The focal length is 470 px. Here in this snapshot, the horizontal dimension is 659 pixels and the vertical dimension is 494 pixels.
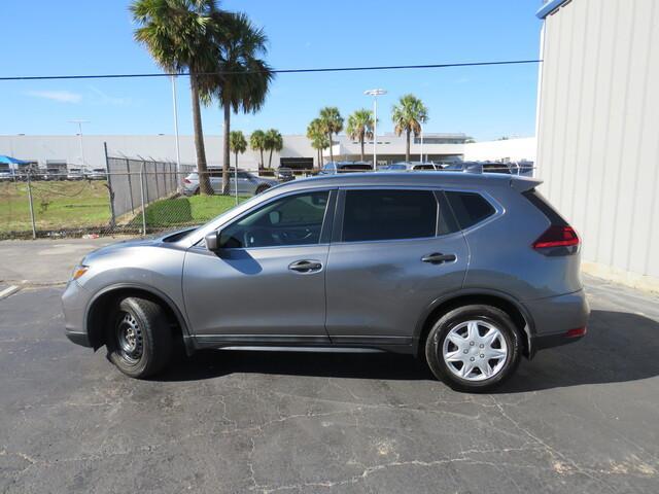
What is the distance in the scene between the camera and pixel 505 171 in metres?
22.1

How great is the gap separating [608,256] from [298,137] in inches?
2565

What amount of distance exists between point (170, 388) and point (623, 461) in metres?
3.32

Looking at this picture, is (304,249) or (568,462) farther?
(304,249)

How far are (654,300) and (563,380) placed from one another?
11.3 feet

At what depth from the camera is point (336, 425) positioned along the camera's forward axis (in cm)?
338

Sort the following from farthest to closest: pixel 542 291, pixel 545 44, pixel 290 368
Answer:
pixel 545 44 > pixel 290 368 > pixel 542 291

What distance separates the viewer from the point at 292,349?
390 cm

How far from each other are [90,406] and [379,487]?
239 centimetres

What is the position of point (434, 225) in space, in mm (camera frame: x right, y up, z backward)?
(825, 167, -3734)

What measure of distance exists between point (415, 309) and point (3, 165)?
84.4 m

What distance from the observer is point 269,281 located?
3752mm

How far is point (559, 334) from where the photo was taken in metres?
3.67

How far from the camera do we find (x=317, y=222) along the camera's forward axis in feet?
13.2

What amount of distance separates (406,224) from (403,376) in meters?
1.37

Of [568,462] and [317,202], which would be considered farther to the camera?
[317,202]

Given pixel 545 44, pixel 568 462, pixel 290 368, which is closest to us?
pixel 568 462

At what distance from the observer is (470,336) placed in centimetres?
369

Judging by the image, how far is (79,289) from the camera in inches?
160

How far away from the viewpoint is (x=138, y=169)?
25.7 metres

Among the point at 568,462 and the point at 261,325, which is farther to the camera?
the point at 261,325

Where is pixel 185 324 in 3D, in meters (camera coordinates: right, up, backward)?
(-1.20, -0.65, -3.95)

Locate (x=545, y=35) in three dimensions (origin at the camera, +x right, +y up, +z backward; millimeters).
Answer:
(4257, 4176, -9336)
